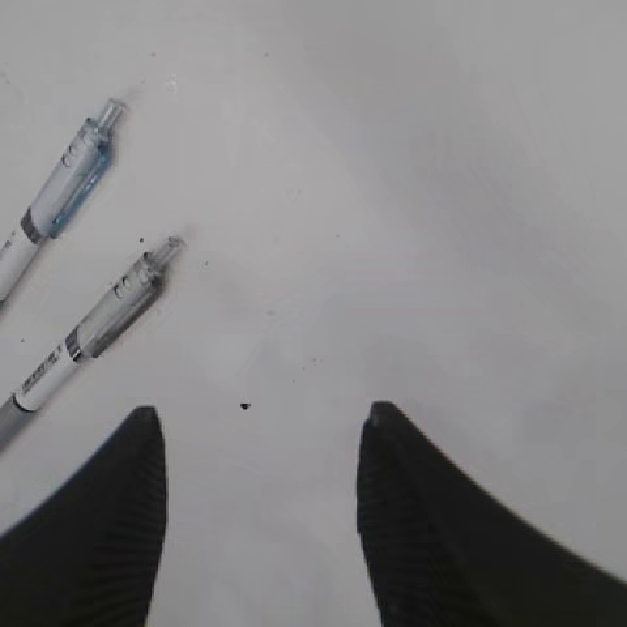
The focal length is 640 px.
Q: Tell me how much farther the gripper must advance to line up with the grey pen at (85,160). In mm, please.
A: The grey pen at (85,160): 150 mm.
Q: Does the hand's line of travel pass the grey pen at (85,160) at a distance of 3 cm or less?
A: no
